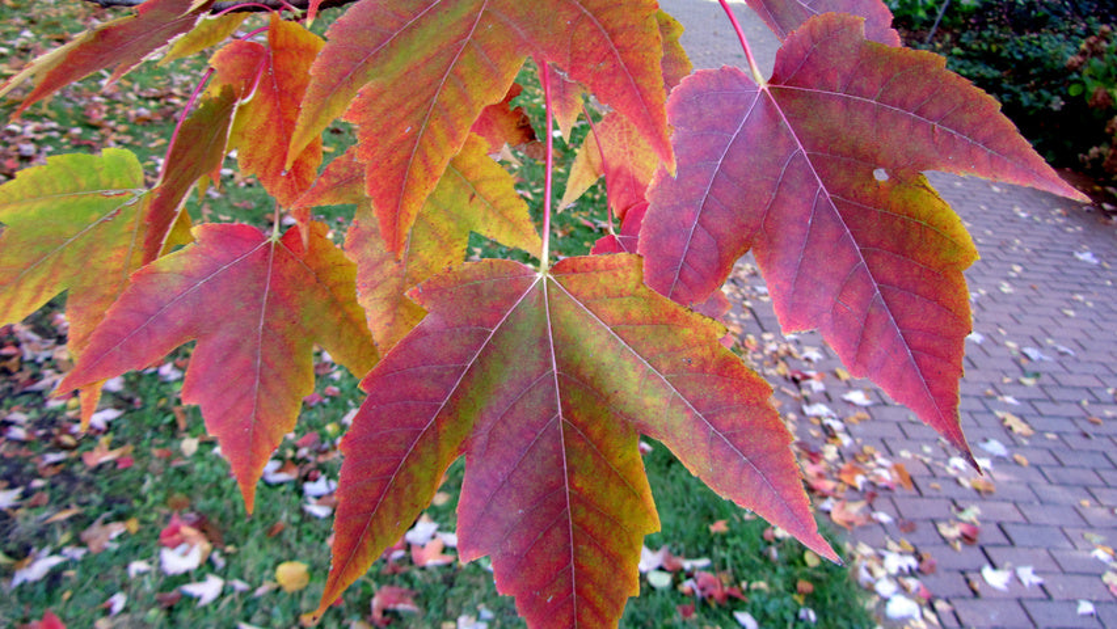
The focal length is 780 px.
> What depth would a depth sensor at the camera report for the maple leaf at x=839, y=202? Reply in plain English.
Around 15.8 cm.
